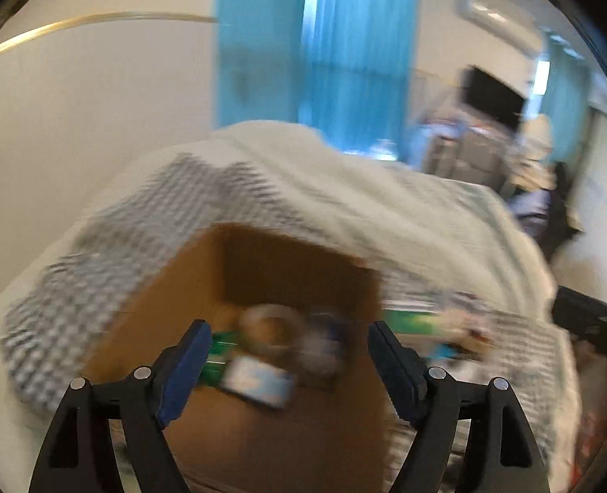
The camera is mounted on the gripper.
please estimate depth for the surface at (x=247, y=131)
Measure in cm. 76.1 cm
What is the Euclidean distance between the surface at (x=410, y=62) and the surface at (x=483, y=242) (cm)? 205.3 cm
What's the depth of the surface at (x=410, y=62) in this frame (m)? 1.642 m
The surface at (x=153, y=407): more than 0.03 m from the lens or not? yep
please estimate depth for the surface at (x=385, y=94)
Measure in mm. 1945 mm
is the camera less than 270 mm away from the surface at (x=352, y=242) nope
